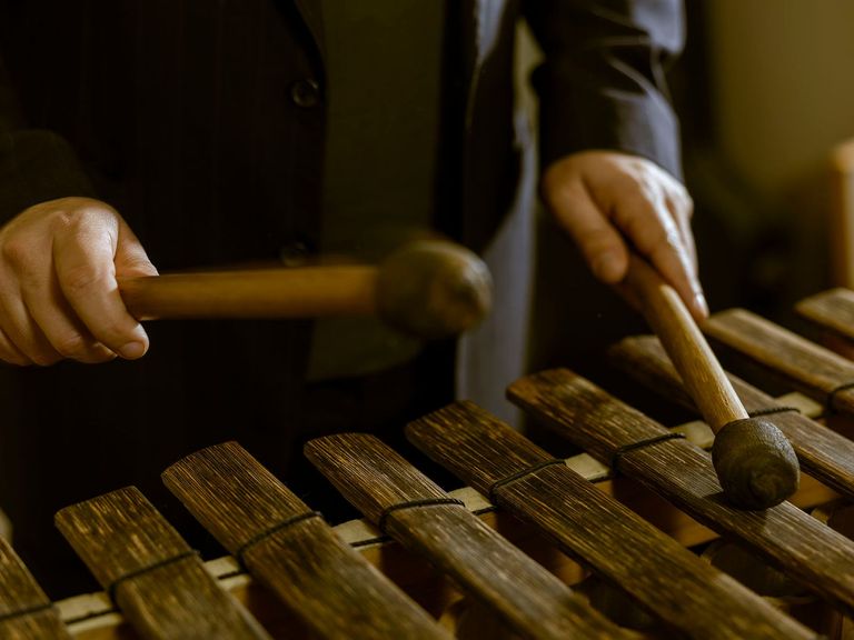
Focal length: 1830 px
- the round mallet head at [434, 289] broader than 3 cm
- yes
